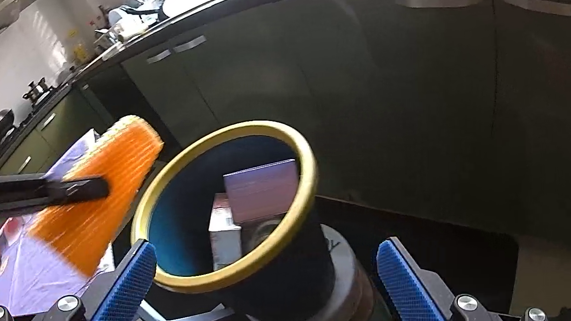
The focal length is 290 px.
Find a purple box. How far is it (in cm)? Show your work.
Pixel: (261, 192)
Endpoints: (258, 166), (270, 216)
Span in the image = sqrt((270 - 258)^2 + (216 - 166)^2) = 51 px
Actual span: about 5.5 cm
Depth = focal length * actual span / span in the image = 290 * 5.5 / 51 = 31.3 cm
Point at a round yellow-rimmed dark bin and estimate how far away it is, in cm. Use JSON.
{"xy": [282, 281], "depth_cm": 32.6}
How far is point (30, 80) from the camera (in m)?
1.68
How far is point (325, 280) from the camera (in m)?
0.40
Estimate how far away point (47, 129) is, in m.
1.50
